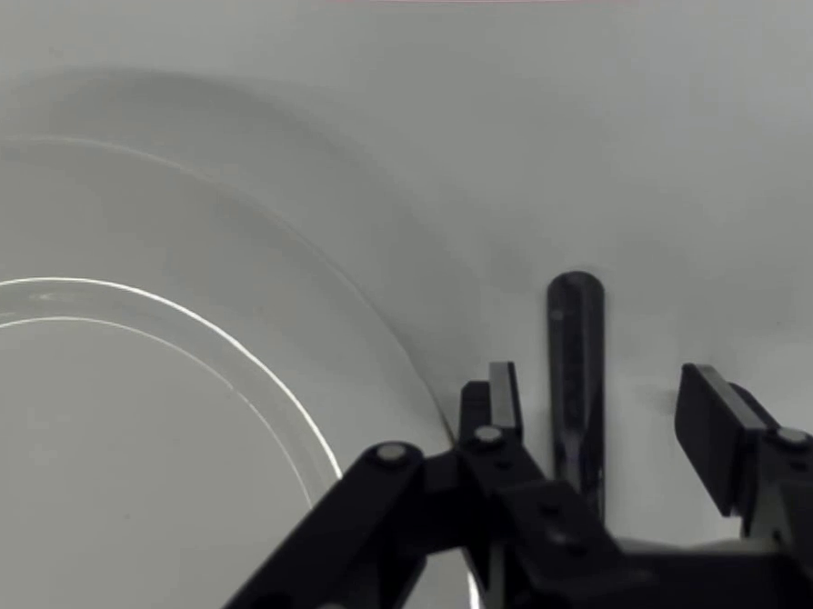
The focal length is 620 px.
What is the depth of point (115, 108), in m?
0.187
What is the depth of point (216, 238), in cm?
17.9
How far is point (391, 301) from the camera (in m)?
0.177
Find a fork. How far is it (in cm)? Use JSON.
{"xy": [577, 364], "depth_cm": 17.3}
